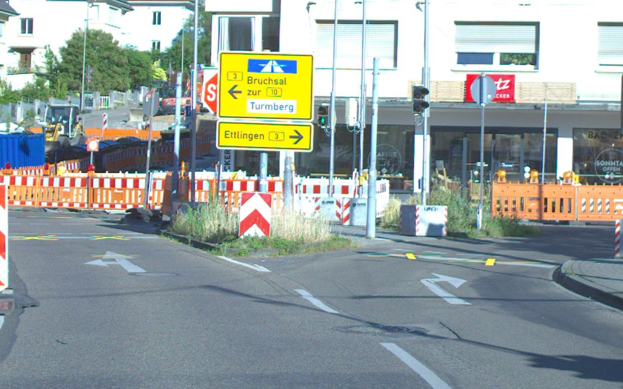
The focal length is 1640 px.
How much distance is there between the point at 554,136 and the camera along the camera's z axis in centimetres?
5299

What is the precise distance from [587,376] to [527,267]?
12.9 meters

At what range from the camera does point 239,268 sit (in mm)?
23067

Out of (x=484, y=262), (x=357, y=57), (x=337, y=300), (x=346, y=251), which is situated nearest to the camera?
(x=337, y=300)

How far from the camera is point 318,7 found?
49.7m

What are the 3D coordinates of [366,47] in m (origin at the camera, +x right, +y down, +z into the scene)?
(1.65, -4.42, 49.56)

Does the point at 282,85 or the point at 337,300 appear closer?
the point at 337,300

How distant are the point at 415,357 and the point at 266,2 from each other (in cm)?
3841

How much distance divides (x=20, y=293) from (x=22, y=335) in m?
4.56

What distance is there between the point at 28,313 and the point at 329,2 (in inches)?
1338

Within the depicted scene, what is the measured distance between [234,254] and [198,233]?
4388mm

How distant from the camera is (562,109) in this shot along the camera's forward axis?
4658cm

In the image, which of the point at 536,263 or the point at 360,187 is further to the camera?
the point at 360,187

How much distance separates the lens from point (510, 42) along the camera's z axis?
4874 centimetres

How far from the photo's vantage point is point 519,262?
2583 centimetres

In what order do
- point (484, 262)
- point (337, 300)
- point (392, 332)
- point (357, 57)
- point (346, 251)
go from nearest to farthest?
point (392, 332), point (337, 300), point (484, 262), point (346, 251), point (357, 57)

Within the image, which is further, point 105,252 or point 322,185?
point 322,185

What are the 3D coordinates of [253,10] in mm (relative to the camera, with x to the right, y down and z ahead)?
(-1780, -5656, 50714)

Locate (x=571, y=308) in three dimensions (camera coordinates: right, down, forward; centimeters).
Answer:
(285, 124, 1796)

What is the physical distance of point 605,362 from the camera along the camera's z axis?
1282 centimetres

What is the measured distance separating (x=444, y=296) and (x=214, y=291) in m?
2.70

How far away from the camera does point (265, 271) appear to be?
22.4 metres

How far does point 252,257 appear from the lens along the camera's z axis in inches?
1024
